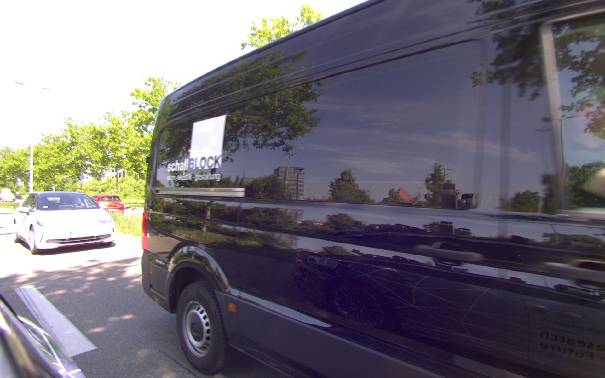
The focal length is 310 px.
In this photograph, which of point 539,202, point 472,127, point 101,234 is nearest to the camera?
point 472,127

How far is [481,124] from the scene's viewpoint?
1.28m

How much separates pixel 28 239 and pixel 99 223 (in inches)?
68.3

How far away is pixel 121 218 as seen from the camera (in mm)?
12533

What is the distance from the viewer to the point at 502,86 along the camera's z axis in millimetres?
1293

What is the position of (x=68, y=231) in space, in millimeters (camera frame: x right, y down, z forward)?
(-5720, 1057, 7846)

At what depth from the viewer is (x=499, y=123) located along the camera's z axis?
1.19 meters

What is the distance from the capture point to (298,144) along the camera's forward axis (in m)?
1.91

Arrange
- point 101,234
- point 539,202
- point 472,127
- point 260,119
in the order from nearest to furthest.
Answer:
point 472,127 < point 260,119 < point 539,202 < point 101,234

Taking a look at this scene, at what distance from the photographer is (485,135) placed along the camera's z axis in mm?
1288

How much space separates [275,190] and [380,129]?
78cm

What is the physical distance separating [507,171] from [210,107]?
2067 millimetres

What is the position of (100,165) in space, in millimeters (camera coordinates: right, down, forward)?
(-25083, -2805, 39923)

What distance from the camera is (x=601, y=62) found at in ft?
7.21

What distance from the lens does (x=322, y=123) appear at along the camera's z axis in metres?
1.86

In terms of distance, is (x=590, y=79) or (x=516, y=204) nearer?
(x=516, y=204)

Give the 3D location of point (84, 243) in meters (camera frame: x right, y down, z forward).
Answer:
(-5.72, 1.45, 8.45)

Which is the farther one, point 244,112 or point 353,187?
point 244,112

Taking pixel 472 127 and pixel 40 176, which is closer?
pixel 472 127

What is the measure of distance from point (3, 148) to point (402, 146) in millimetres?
102787

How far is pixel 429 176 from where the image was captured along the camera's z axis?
139cm

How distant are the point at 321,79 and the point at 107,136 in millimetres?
40660

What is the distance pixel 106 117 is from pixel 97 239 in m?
35.1
